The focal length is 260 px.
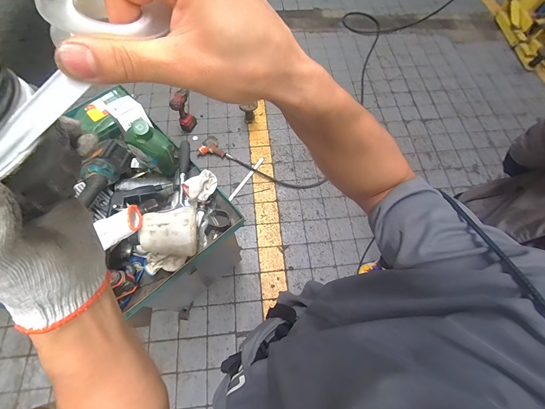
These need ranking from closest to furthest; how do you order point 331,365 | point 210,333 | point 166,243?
point 331,365 < point 166,243 < point 210,333

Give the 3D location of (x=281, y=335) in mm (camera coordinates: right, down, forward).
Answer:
(17, 243, 488)

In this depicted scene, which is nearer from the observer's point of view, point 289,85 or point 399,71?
point 289,85

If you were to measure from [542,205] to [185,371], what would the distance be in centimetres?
156.6

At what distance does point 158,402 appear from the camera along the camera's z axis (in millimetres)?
301

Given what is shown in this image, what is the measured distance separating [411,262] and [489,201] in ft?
2.134

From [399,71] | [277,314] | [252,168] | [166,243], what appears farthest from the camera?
[399,71]

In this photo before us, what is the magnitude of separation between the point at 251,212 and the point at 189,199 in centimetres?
100.5

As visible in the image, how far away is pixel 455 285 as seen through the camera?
0.791ft

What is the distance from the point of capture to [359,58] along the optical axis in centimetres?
241.0

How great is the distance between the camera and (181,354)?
1.398 m

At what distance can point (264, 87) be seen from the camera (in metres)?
0.174

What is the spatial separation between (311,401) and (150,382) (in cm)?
17.9

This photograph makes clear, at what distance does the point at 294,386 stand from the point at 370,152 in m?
0.269

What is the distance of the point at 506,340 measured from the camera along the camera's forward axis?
194 millimetres

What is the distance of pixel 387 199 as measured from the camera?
0.317 metres

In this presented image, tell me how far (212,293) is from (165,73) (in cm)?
151.1

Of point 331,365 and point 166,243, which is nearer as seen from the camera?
point 331,365

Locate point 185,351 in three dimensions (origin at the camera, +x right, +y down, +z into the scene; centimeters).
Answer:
(-46.4, 78.3, 140.5)

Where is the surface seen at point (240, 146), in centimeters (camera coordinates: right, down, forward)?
(-23.6, -42.2, 192.8)

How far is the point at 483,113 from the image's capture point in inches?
87.27

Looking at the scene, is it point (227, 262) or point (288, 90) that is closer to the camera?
point (288, 90)

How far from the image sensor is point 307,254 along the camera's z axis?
1642 mm
